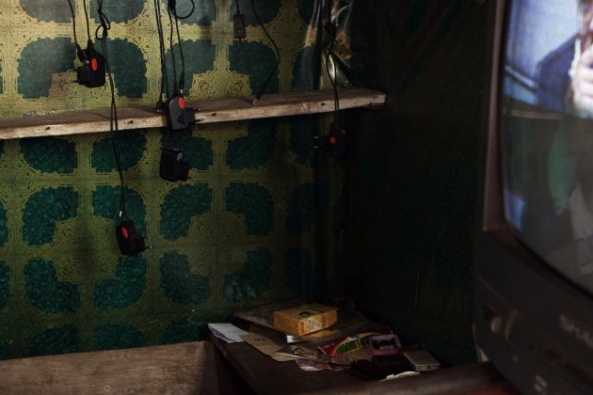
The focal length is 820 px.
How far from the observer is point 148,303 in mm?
3585

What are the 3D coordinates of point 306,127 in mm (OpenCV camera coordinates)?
(42, -310, 3618)

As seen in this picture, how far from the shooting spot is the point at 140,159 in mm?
3431

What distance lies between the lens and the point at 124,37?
331 cm

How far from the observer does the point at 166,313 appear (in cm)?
362

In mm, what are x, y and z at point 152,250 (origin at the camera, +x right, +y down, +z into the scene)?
(-627, 232, 3545)

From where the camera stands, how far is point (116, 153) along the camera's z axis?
3.28 meters

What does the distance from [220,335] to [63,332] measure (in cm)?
68

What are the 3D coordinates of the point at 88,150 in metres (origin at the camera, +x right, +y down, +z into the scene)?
(-0.87, -0.20, 3.37)

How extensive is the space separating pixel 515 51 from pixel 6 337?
9.52 feet

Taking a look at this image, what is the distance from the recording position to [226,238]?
3.62 metres

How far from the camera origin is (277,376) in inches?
118

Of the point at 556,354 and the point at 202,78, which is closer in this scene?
the point at 556,354

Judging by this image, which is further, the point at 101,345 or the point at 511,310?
the point at 101,345

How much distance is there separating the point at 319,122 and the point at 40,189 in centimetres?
123

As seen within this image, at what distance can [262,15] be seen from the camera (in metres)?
3.45

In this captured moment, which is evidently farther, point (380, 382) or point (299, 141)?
point (299, 141)

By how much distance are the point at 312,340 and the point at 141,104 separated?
1195mm

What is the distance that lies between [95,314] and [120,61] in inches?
43.3

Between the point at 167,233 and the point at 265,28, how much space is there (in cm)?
98

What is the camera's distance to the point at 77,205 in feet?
11.2
